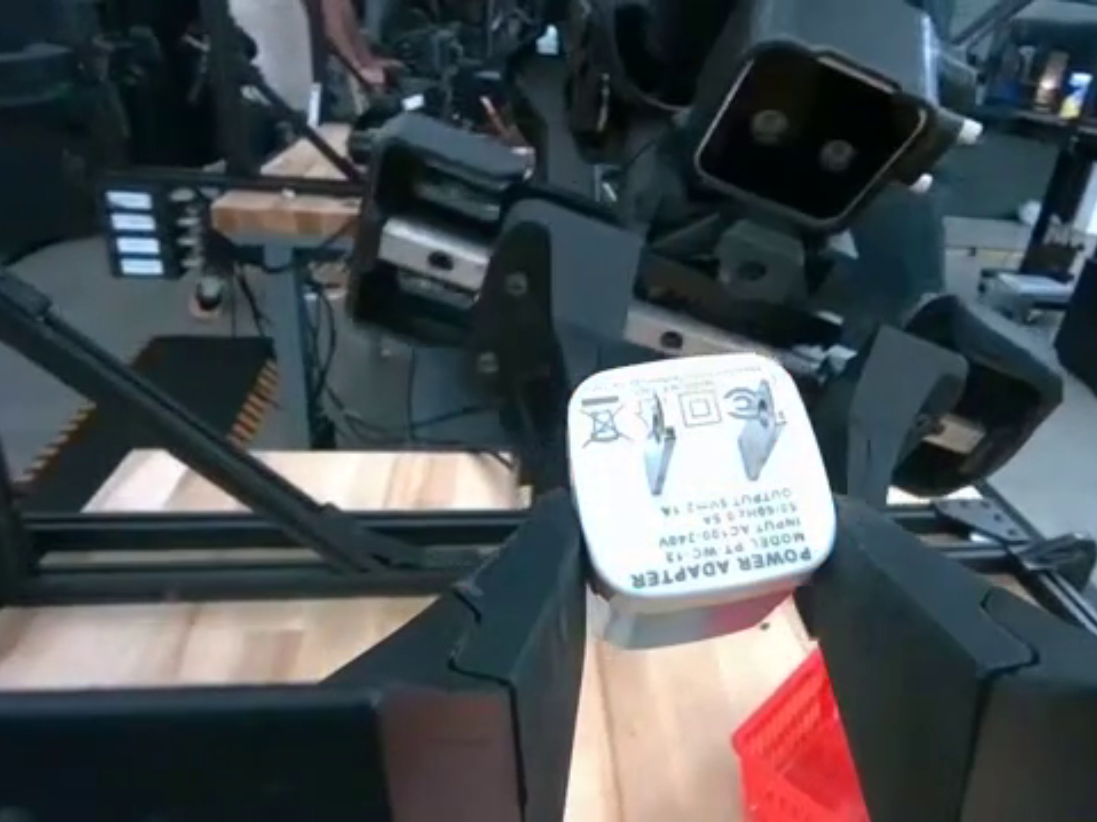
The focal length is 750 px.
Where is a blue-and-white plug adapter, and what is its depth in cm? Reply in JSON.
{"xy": [699, 479], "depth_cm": 9.7}
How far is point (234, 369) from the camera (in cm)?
200.7
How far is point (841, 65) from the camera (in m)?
0.153
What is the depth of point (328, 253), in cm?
139.9
